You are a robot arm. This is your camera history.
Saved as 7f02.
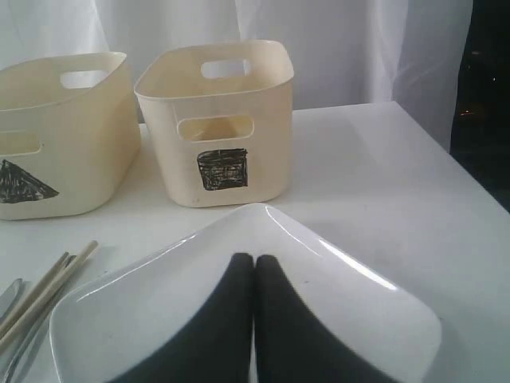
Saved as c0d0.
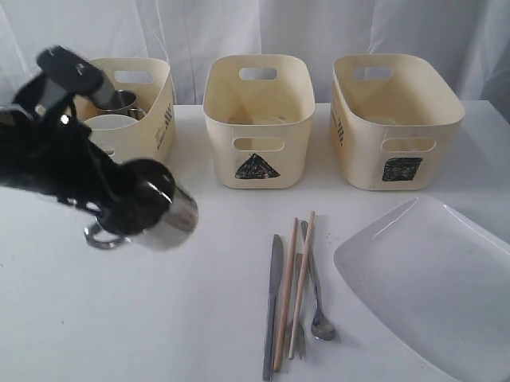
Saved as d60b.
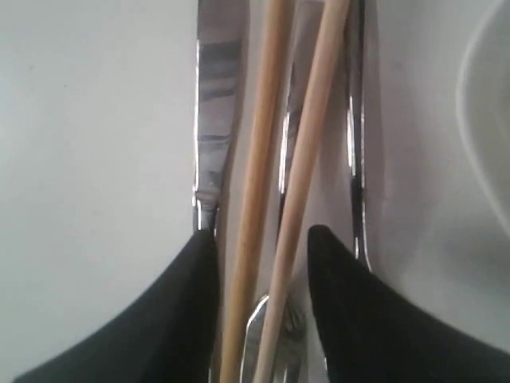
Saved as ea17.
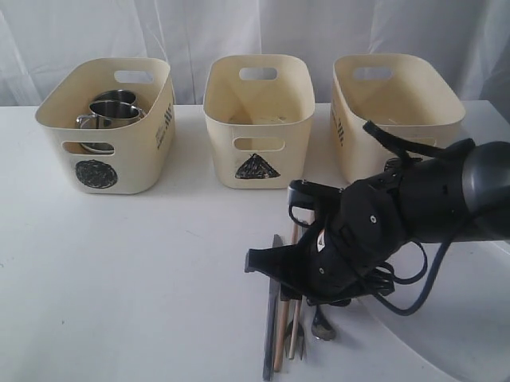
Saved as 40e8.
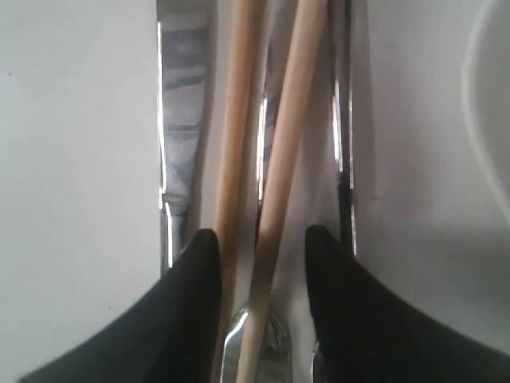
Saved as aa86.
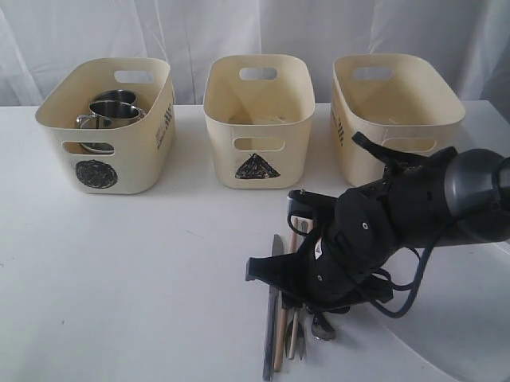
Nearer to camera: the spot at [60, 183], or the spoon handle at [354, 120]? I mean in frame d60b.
spoon handle at [354, 120]

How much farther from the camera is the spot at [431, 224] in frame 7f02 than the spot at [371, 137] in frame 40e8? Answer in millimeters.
307

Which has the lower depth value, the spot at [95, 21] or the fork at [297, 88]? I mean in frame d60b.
fork at [297, 88]

